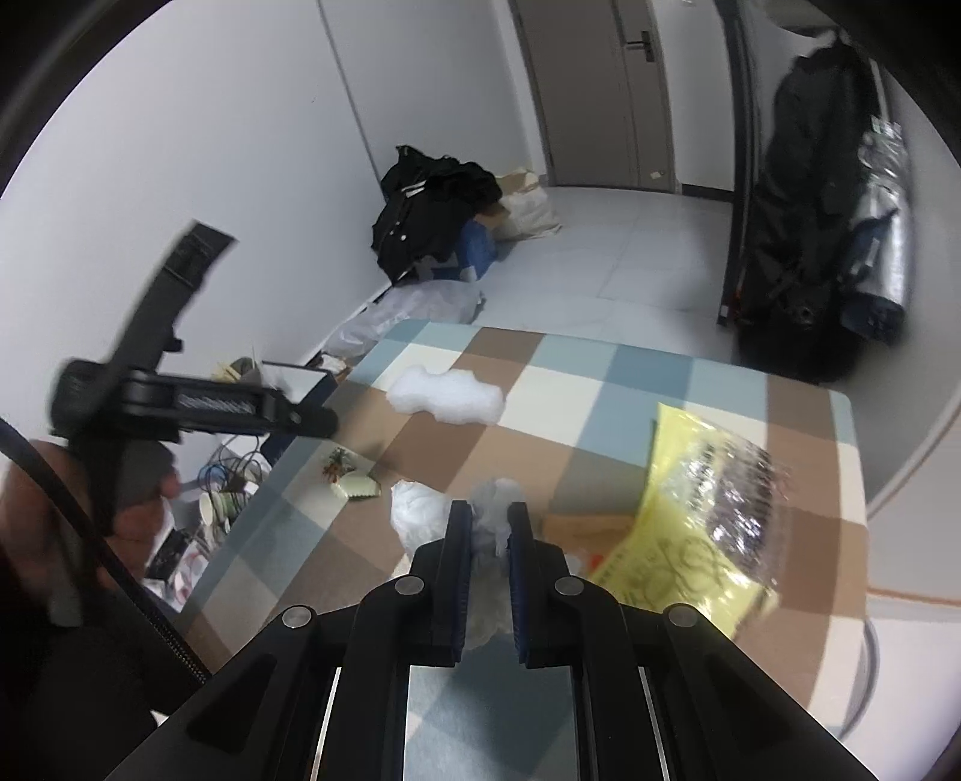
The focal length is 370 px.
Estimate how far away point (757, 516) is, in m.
0.153
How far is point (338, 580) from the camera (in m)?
0.205
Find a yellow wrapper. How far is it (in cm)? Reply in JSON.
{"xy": [668, 560], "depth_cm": 15.8}
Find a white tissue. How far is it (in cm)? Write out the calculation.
Position in the image: (455, 397)
Opposite edges: (443, 422), (448, 370)
Size in pixels = sqrt((448 - 443)^2 + (422 - 370)^2) = 52 px
Physical size: about 3.9 cm
Depth = focal length * physical size / size in pixels = 370 * 3.9 / 52 = 27.8 cm
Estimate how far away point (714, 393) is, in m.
0.232
